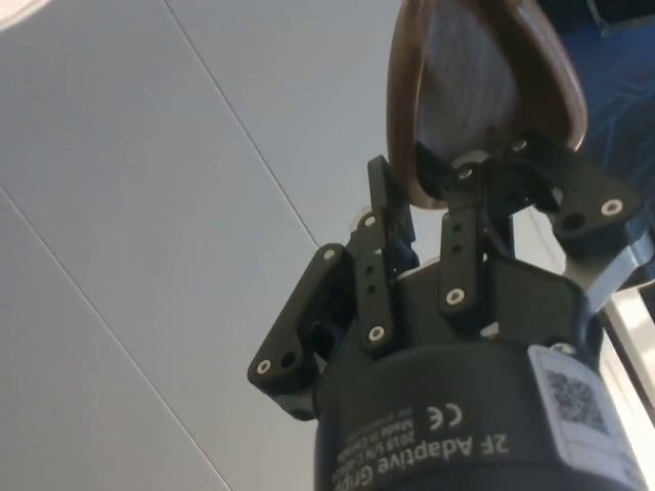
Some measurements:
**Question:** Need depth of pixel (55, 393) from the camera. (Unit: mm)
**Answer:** Pixel (55, 393) sits about 1177 mm away.

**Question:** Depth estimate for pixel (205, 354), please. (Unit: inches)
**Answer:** Estimated at 49.2 in.

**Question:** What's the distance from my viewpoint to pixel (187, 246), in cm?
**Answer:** That's 117.8 cm.

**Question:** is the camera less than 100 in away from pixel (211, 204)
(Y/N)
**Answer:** Y.

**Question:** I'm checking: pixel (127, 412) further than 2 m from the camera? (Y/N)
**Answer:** N.

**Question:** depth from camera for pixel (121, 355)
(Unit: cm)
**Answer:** It's 119.6 cm away.

